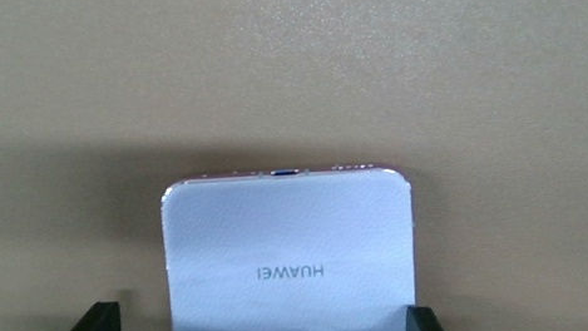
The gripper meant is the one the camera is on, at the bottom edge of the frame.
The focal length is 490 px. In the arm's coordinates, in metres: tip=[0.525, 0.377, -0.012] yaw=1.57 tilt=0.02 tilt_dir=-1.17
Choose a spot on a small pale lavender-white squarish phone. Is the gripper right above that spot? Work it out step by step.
Small pale lavender-white squarish phone: at (288, 263)
Spot straight below the gripper: (264, 315)
Gap right in the image ≈ 0.010 m
Gap up in the image ≈ 0.027 m
Image right, in the arm's axes = (cos(yaw), sin(yaw)) = (cos(1.57), sin(1.57)) = (0.001, 1.000)
Image up, in the arm's axes = (-sin(yaw), cos(yaw)) = (-1.000, 0.001)
Move = gap right × image right + gap up × image up = 0.010 × (0.001, 1.000) + 0.027 × (-1.000, 0.001) = (-0.027, 0.010) m
Goal = tip + move = (0.525, 0.377) + (-0.027, 0.010) = (0.498, 0.387) m
Distance to move = √((-0.027)² + 0.010²) = 0.029 m
Lined up (within 0.02 m)? 0.029 ≥ 0.02, so no
